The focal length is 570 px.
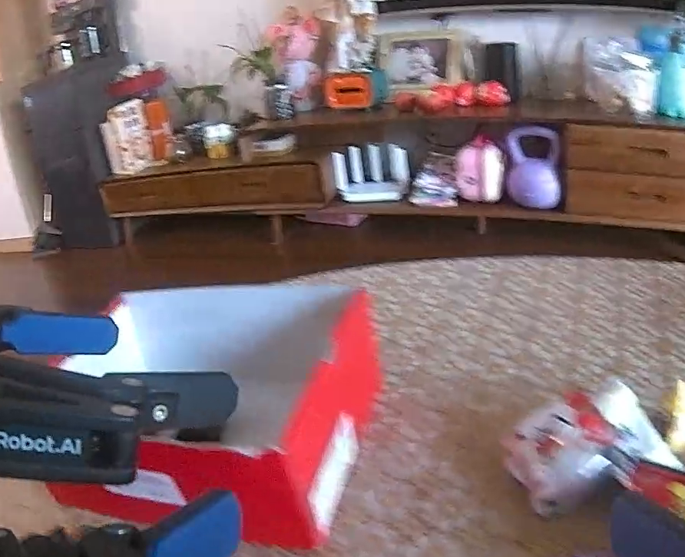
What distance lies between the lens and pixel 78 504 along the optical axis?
0.449 meters

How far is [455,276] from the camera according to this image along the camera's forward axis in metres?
0.732

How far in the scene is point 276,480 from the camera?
344 mm

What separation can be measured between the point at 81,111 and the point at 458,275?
226.0 cm

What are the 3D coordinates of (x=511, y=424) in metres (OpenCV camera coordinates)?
(0.145, 0.125, 0.467)

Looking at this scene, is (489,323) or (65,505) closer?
(65,505)

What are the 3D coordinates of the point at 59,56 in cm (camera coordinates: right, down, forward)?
(-146.6, -116.4, 252.2)

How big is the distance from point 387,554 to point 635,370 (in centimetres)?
30.6

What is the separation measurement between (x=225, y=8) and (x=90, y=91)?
725 millimetres

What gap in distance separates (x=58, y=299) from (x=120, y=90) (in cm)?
97.0

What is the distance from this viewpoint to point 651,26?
1.573 m

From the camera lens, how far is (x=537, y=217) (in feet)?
5.790

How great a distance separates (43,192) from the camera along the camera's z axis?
113.82 inches

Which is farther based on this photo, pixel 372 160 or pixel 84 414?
pixel 372 160

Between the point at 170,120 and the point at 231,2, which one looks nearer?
the point at 231,2

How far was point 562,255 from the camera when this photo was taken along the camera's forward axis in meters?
1.776

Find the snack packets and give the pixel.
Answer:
[639,448]

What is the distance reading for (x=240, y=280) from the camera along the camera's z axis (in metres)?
2.021
